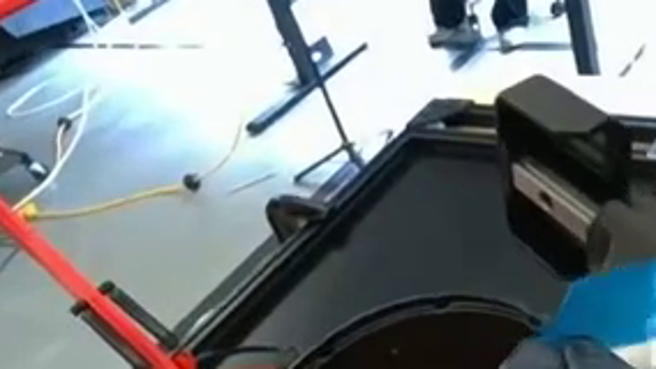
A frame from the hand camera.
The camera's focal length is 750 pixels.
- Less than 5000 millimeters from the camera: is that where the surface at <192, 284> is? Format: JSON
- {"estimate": true}
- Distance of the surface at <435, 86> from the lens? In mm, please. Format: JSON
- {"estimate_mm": 2905}
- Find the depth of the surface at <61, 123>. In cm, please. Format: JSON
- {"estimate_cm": 389.5}
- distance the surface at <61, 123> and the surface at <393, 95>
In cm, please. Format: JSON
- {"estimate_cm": 177.2}
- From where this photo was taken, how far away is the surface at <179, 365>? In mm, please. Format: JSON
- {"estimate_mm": 516}
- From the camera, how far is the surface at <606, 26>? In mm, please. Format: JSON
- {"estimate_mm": 2742}
